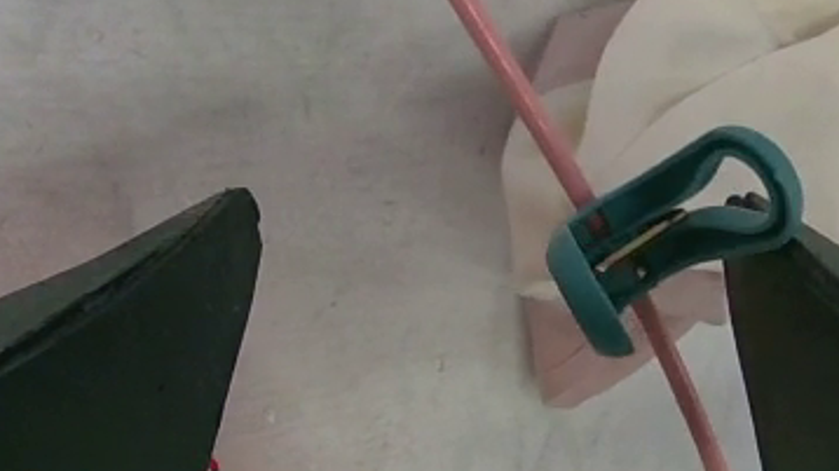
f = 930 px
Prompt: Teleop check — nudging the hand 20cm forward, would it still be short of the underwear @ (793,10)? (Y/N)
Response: N

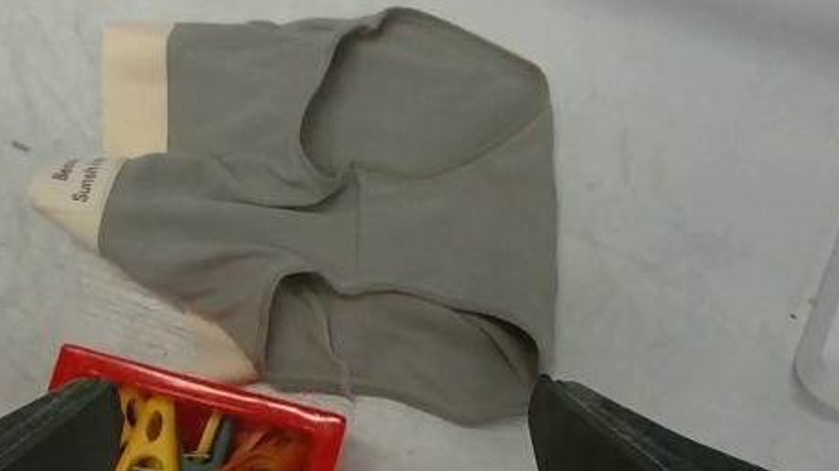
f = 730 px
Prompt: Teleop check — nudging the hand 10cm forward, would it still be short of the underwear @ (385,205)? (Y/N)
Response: Y

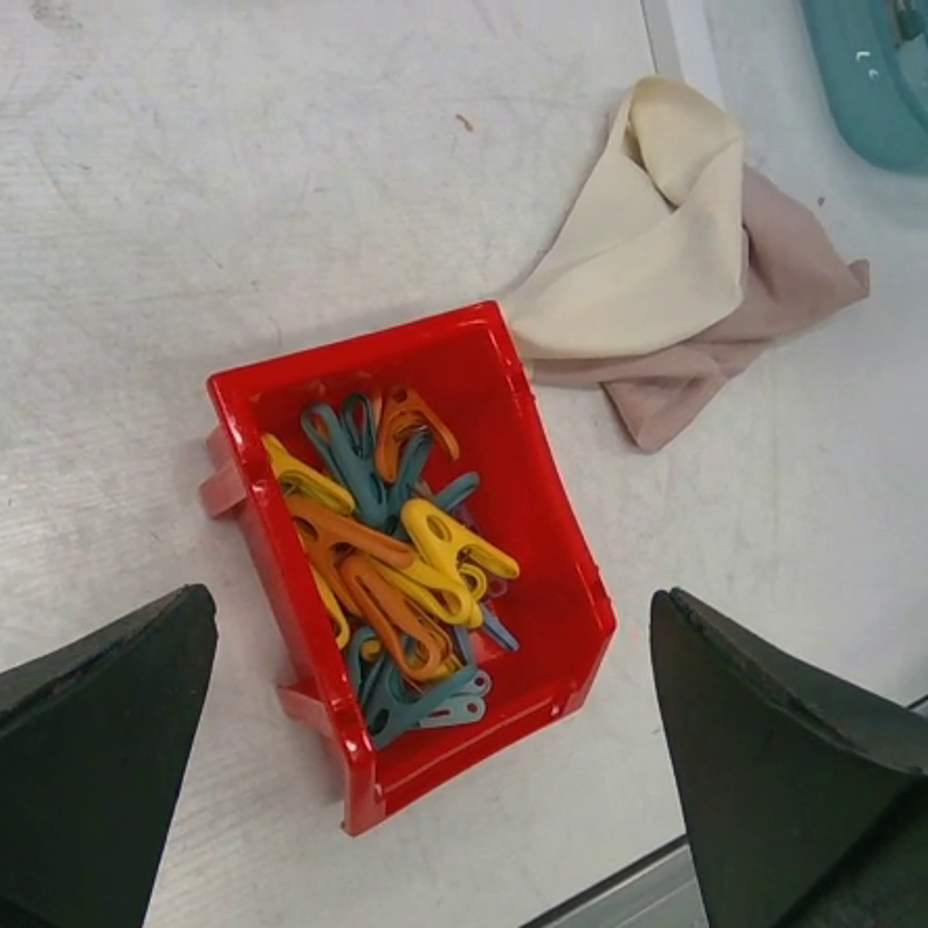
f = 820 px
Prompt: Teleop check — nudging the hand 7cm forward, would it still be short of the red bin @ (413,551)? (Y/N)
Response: Y

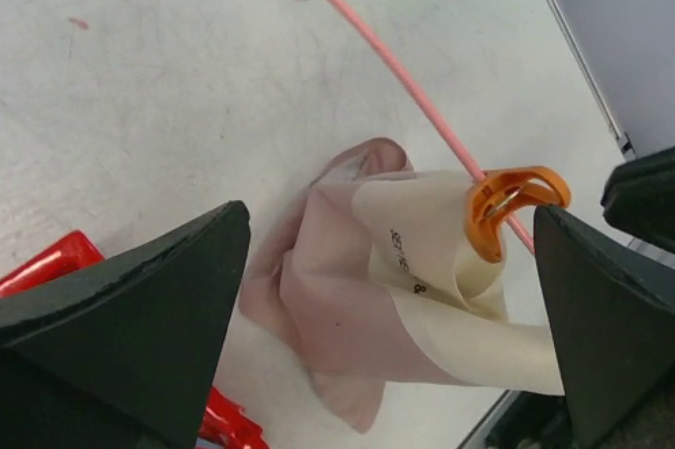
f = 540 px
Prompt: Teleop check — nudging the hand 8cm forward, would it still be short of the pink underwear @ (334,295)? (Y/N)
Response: N

